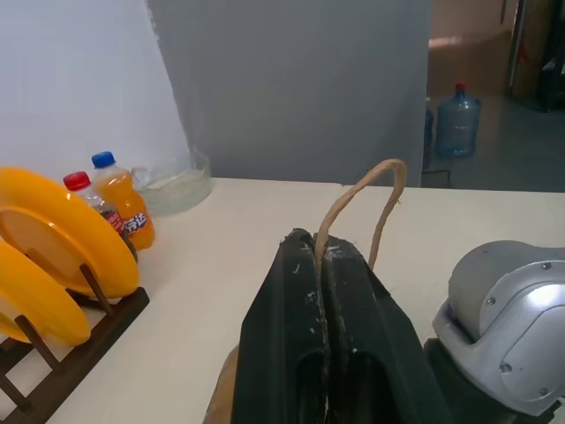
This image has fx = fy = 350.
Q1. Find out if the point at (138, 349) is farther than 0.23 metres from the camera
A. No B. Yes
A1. B. Yes

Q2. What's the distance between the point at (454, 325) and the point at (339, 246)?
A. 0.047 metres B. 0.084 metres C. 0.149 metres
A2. C. 0.149 metres

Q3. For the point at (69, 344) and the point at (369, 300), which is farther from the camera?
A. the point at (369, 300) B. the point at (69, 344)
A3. B. the point at (69, 344)

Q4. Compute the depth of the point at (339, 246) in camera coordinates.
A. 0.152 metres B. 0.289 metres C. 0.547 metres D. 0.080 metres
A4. D. 0.080 metres

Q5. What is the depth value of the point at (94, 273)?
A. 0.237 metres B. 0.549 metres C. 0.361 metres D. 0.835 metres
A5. C. 0.361 metres

